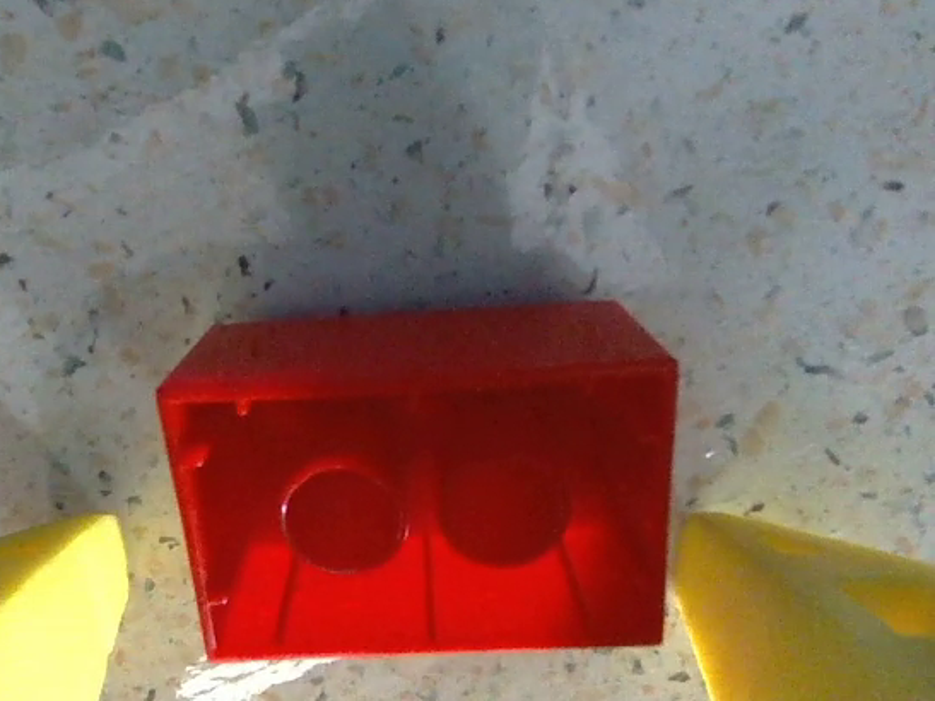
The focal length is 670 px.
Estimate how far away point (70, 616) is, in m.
0.079
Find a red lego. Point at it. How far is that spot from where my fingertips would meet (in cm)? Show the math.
Where the fingertips would meet: pixel (400, 546), depth ≈ 9.3 cm
Red lego: pixel (405, 483), depth ≈ 6.8 cm
Forward = object depth - fingertip depth = 6.8 - 9.3 = -2.5 cm
Right of the fingertips ≈ 0.0 cm
Down from the fingertips ≈ -1.6 cm
Total distance = √(forward² + right² + down²) = √((-2.5)² + 0.0² + (-1.6)²) = 3.0 cm
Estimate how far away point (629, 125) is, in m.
0.076
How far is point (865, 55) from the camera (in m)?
0.073
